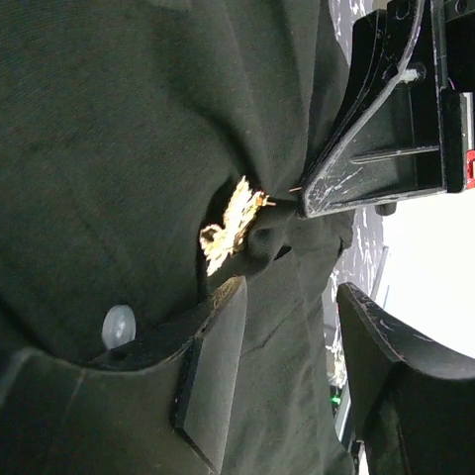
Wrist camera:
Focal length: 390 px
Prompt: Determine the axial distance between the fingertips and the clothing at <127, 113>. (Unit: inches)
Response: 0.4 inches

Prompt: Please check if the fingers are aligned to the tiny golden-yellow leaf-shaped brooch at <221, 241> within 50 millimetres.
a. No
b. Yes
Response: b. Yes

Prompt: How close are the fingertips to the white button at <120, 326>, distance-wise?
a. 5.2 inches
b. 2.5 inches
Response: b. 2.5 inches

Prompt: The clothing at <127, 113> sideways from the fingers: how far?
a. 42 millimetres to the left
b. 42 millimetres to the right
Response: a. 42 millimetres to the left

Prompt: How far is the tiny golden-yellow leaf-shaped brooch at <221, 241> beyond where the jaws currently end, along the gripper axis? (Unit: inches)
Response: 0.7 inches

